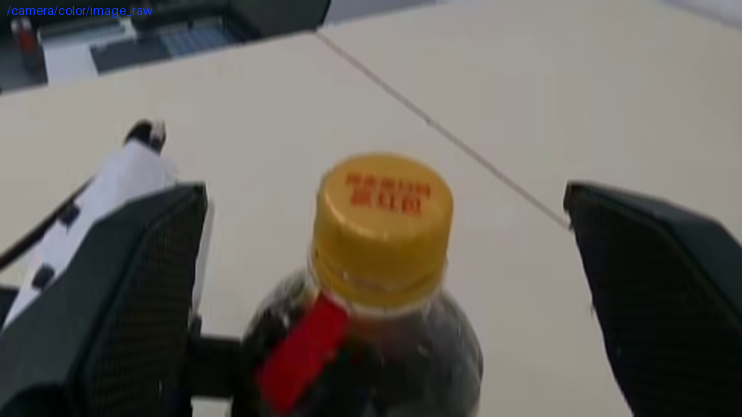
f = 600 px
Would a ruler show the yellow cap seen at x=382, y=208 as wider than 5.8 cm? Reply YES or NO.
NO
